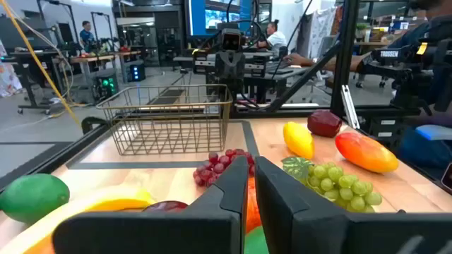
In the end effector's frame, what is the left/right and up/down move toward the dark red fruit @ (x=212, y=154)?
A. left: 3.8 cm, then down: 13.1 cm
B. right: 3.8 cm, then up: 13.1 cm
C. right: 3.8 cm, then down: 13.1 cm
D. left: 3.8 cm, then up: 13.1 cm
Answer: A. left: 3.8 cm, then down: 13.1 cm
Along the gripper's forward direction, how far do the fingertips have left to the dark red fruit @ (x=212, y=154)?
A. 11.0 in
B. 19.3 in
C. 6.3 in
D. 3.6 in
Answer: A. 11.0 in
